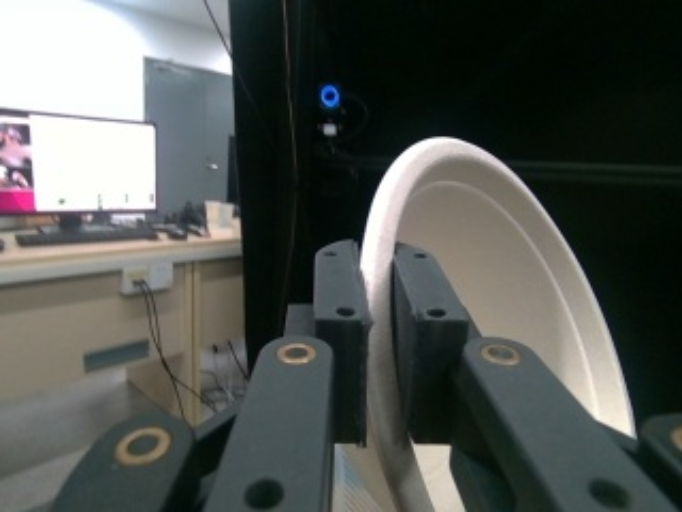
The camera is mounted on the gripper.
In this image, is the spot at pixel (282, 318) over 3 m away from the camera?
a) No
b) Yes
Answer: a)
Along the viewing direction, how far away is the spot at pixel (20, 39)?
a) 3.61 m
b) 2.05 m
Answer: a)
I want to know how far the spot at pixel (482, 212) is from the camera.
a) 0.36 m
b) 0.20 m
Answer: b)
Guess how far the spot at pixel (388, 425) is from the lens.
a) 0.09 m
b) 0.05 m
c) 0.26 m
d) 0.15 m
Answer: a)
